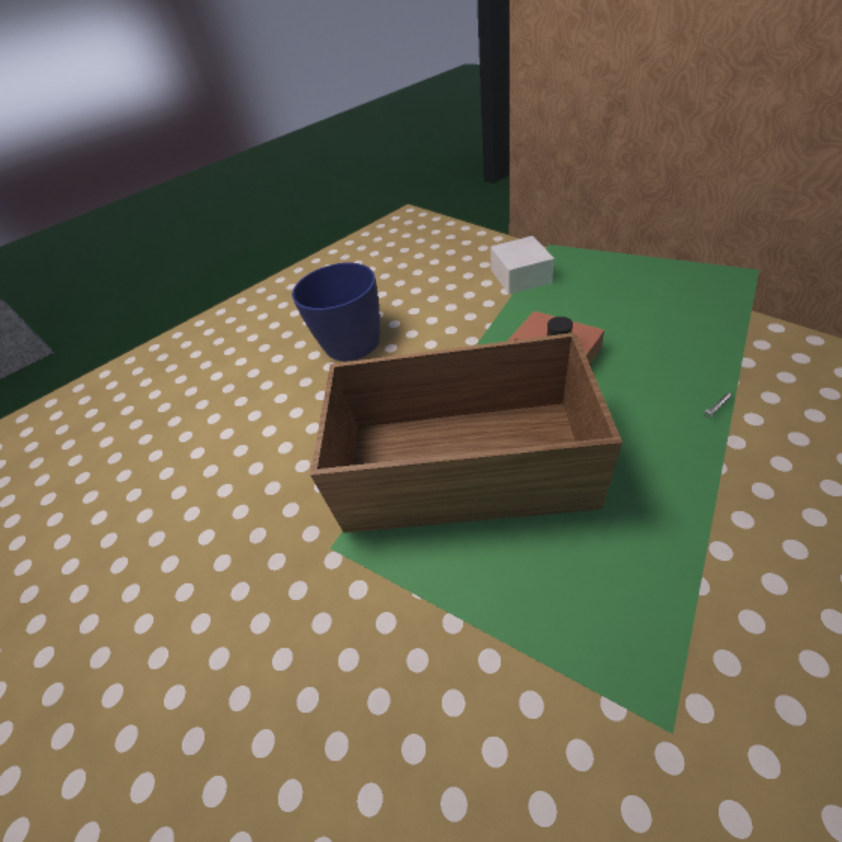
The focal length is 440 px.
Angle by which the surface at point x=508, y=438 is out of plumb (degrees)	90
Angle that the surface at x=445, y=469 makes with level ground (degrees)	90
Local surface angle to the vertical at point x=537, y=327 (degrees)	90
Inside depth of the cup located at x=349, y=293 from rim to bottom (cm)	7.7
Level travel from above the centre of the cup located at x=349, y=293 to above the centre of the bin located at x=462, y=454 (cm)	24.4
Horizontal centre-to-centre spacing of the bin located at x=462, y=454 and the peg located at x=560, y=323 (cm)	16.4
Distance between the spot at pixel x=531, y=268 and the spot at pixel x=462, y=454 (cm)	35.6
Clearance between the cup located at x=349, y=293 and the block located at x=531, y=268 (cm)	17.2
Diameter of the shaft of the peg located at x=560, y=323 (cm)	2.5
